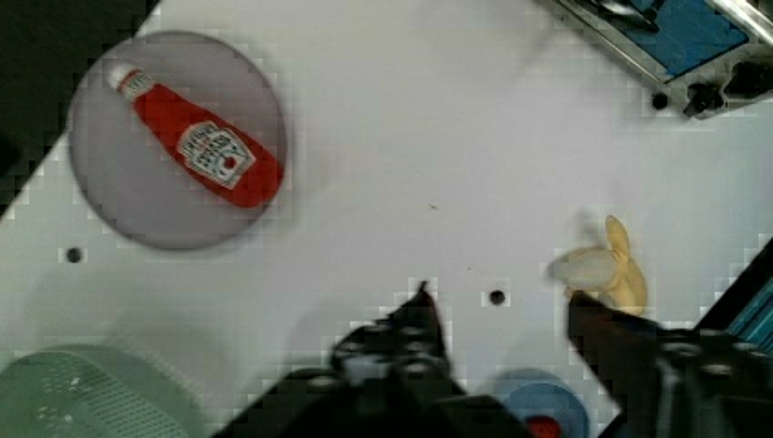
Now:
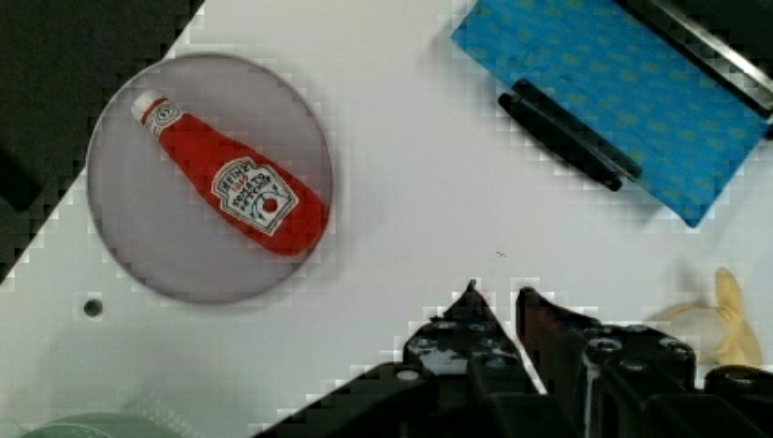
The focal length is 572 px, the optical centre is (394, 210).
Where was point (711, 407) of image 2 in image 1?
on the gripper
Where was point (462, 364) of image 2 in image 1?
on the gripper
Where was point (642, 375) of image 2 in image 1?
on the gripper
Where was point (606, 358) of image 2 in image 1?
on the gripper
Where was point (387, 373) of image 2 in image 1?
on the gripper
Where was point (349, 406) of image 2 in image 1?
on the gripper
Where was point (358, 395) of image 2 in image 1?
on the gripper
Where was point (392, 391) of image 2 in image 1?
on the gripper
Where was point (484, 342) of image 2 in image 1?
on the gripper
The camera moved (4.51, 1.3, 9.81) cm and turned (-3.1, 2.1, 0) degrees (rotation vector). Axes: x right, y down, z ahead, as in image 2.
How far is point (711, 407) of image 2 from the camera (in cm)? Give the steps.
In image 1: it moves with the camera, so can't triangulate
Estimated depth: about 8.8 cm
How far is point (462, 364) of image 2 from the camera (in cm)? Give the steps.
In image 1: it moves with the camera, so can't triangulate
Estimated depth: about 11.6 cm
